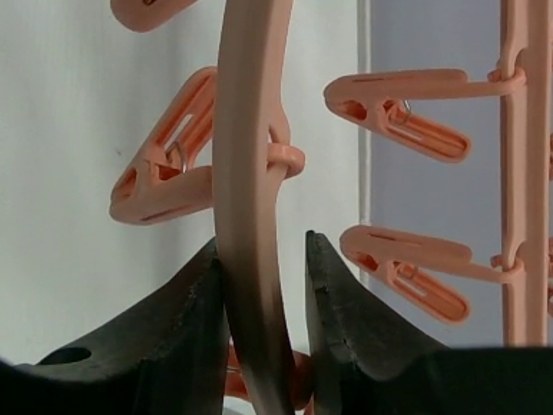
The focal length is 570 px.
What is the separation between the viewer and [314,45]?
59.8cm

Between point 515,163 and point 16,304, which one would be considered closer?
point 515,163

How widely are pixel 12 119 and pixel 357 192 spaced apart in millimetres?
367

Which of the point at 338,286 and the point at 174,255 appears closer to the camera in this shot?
the point at 338,286

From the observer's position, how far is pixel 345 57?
24.67 inches

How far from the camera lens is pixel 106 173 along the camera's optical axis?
0.454m

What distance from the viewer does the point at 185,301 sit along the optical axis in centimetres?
9.9

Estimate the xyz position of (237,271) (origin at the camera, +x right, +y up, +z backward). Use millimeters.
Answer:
(-8, -13, -114)

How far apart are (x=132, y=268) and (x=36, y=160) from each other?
0.375 ft

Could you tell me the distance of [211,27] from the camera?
516 mm

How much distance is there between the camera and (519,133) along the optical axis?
0.155 m

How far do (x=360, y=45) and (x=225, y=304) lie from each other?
1.859 ft

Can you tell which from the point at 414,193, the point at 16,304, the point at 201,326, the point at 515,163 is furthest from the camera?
the point at 414,193

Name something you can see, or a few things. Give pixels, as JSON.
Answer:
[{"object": "hanger ring", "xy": [251, 112]}]

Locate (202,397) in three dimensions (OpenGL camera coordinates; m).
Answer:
(-0.013, -0.033, -0.102)

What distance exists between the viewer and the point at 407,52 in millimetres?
601

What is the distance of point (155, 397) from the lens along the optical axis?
0.225 ft

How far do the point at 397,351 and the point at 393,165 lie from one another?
1.836 feet
